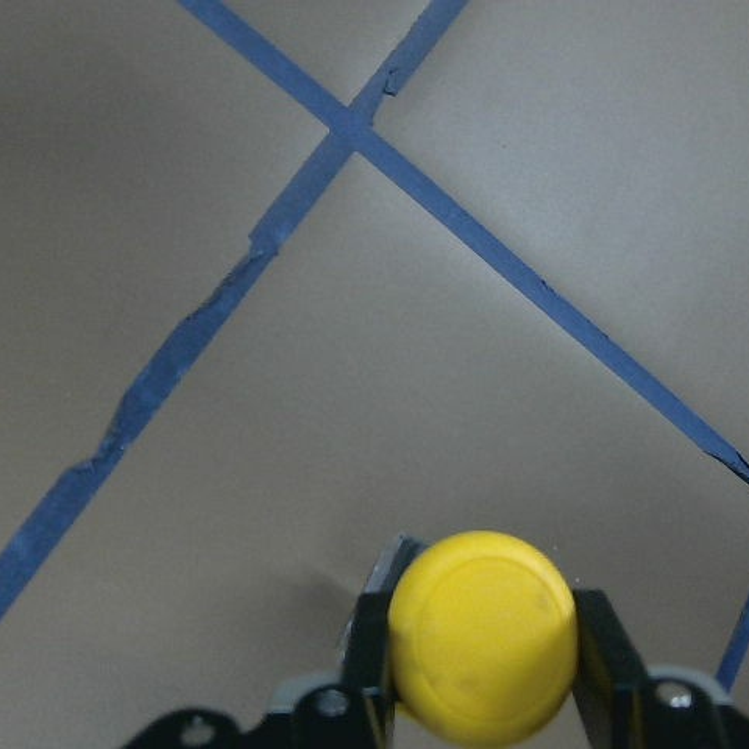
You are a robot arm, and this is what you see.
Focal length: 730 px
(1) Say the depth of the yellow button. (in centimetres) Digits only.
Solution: 14.1
